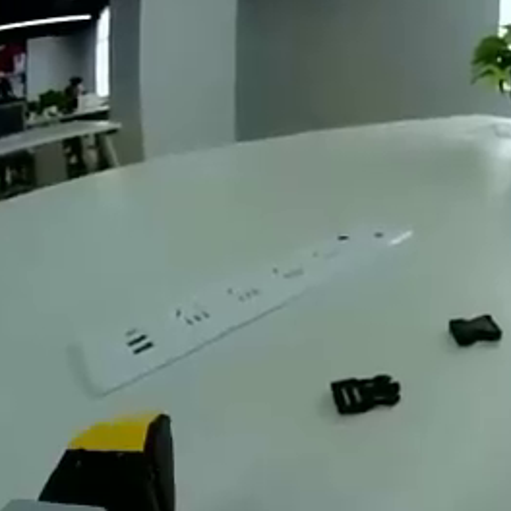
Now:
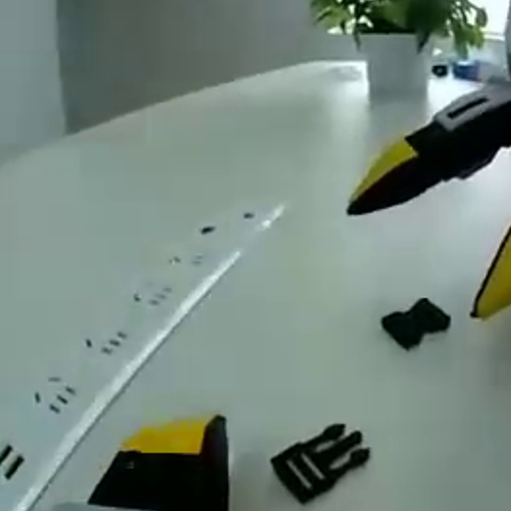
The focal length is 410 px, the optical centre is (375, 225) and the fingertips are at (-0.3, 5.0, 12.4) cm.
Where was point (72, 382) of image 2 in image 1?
[208, 309]
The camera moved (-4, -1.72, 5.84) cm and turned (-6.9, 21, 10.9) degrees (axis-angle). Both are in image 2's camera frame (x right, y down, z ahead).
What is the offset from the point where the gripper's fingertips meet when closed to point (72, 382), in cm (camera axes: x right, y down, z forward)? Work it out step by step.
Same point in image 1: (208, 309)
Lens distortion: too large to triangulate
Depth by eye ≈ 14.4 cm
Right of the camera ≈ -14.3 cm
Down from the camera ≈ 7.4 cm
Offset = (right, down, depth) − fingertips = (-14.3, 7.4, 14.4) − (-0.3, 5.0, 12.4) = (-14.0, 2.4, 2.0) cm
Between the fingers? no
